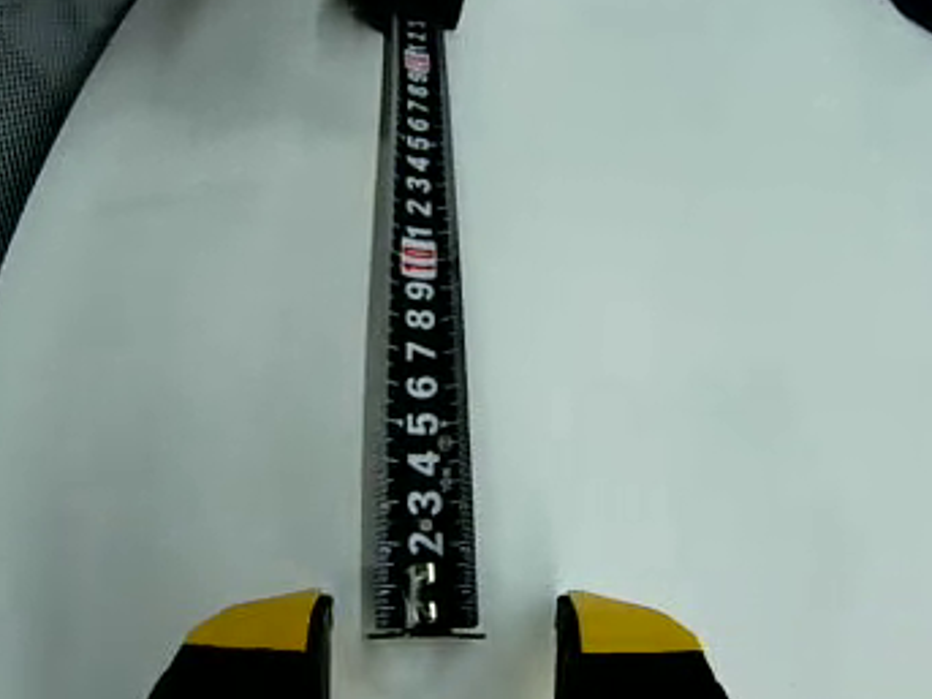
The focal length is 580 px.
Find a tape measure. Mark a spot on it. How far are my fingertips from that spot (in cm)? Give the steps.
Where the fingertips would meet: pixel (462, 573), depth ≈ 12.5 cm
Tape measure: pixel (422, 597), depth ≈ 11.7 cm
Ahead = object depth − fingertip depth = 11.7 − 12.5 = -0.8 cm
Right of the fingertips ≈ -0.9 cm
Down from the fingertips ≈ 0.2 cm
Straight-line distance = √(ahead² + right² + down²) = √((-0.8)² + (-0.9)² + 0.2²) = 1.2 cm
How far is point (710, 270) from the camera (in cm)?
17.8
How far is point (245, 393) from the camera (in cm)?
15.6
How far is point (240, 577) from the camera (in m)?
0.132
